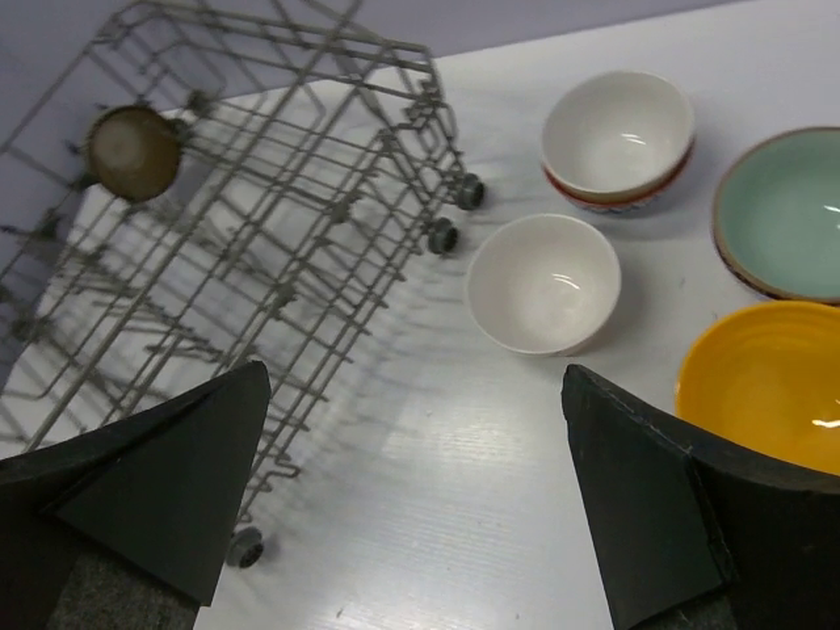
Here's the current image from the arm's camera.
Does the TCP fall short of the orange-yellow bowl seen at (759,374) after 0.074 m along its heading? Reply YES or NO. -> YES
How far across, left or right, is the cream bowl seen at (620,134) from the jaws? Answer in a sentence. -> I'd say 0.166 m to the right.
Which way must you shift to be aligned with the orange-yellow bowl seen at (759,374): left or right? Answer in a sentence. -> I'm going with right.
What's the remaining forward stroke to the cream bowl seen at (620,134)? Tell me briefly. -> Looks like 0.319 m.
